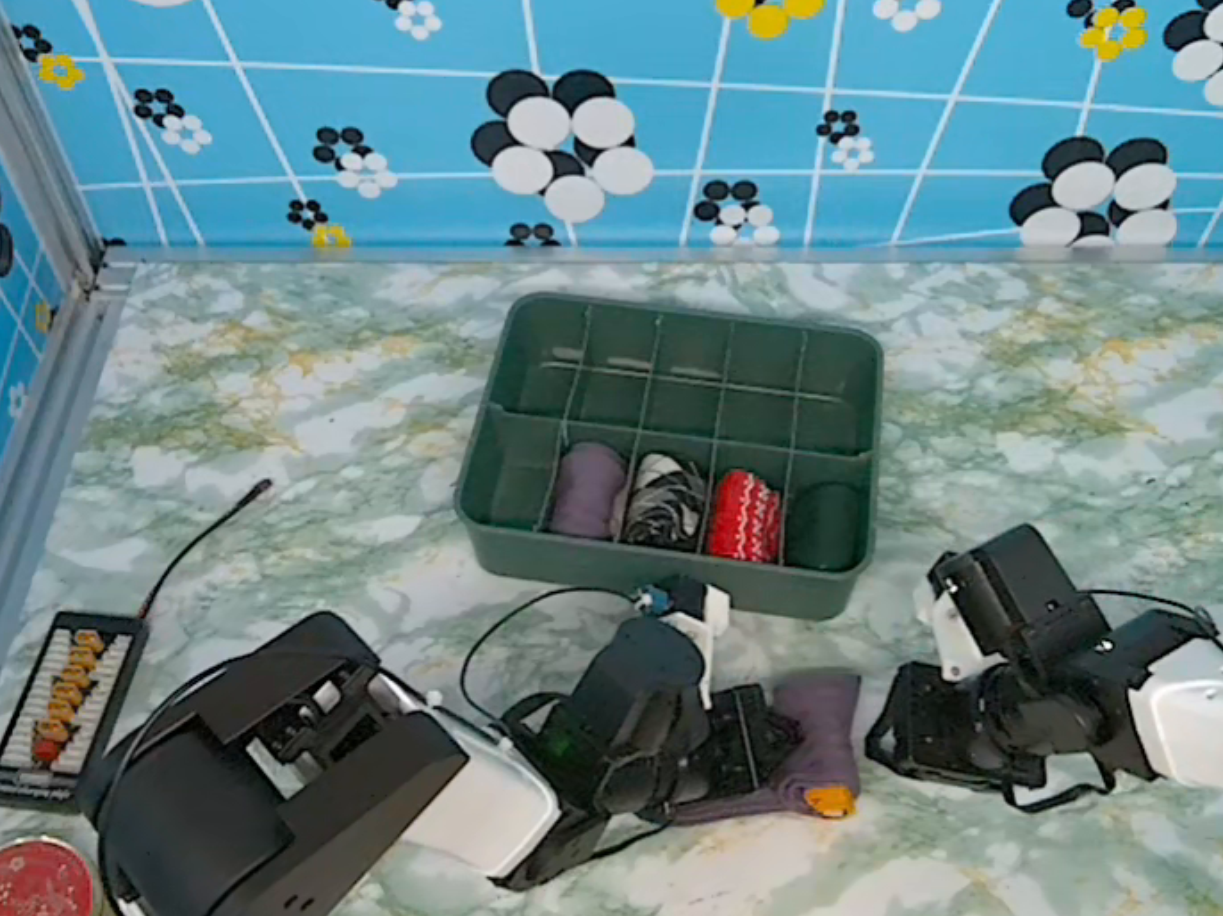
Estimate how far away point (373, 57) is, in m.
1.091
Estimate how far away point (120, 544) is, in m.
1.036
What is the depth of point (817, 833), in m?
0.882
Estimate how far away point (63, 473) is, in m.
1.087
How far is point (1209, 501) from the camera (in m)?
1.053
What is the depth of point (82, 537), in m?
1.039
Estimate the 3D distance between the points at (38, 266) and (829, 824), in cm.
84.8
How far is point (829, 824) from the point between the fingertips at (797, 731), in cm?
6.4
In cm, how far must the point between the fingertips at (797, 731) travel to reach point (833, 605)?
11.0
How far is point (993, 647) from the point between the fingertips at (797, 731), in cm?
21.0
